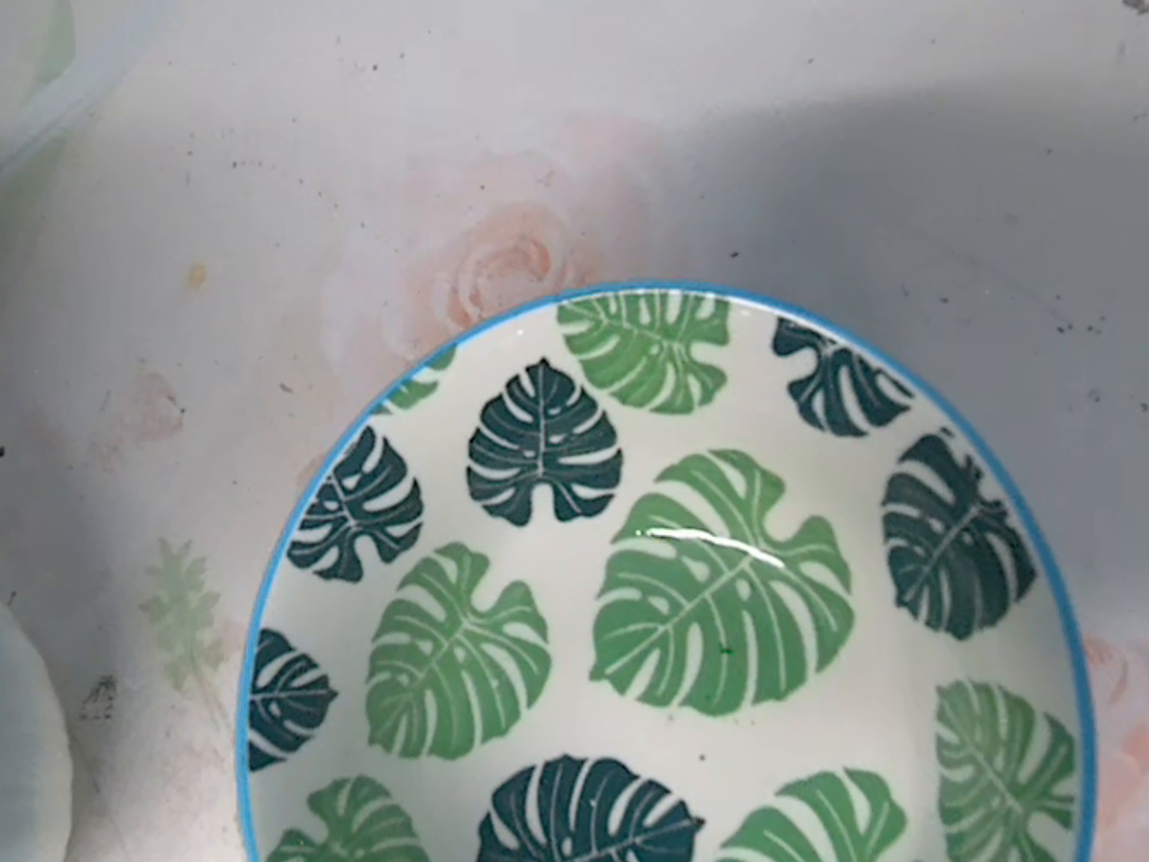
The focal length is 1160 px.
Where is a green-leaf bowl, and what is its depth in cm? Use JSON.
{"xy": [669, 695], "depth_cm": 21.4}
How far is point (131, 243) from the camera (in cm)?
32.2
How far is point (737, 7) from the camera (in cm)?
27.7
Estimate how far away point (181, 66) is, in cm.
32.9
